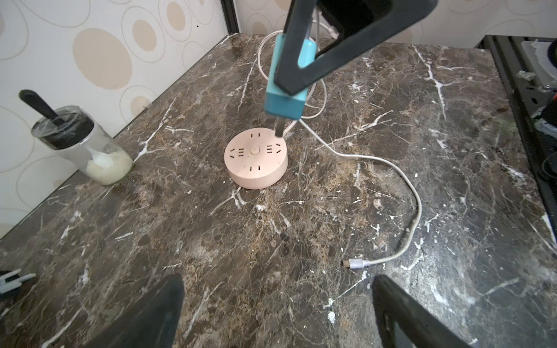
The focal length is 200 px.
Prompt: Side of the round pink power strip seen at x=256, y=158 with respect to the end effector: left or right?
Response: Relative to the end effector, the round pink power strip seen at x=256, y=158 falls on the left.

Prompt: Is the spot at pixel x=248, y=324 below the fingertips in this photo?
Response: Yes.

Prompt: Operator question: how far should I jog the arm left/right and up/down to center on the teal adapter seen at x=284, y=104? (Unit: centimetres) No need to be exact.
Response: Pointing the fingers straight at the teal adapter seen at x=284, y=104 calls for a shift of 1 cm to the right and 7 cm up.

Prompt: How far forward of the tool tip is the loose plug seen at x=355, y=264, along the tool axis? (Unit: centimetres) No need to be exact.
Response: The approach depth from the fingertips to the loose plug seen at x=355, y=264 is about 10 cm.

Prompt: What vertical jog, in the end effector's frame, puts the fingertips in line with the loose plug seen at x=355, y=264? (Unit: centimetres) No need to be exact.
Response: The up/down offset of the loose plug seen at x=355, y=264 from the tool axis, in gripper coordinates, is 11 cm down.

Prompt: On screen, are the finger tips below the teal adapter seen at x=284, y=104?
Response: Yes.

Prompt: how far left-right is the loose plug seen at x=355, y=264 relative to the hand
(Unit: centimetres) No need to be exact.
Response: The lateral offset of the loose plug seen at x=355, y=264 from the gripper fingertips is 9 cm to the right.

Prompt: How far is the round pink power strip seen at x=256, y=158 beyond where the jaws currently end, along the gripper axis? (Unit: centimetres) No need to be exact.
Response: In the gripper's forward direction, the gap from the tips to the round pink power strip seen at x=256, y=158 measures 21 cm.

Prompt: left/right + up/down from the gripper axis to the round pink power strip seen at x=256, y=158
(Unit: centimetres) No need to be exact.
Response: To line the gripper up with the round pink power strip seen at x=256, y=158 in its own frame, it should move 3 cm to the left and 3 cm down.

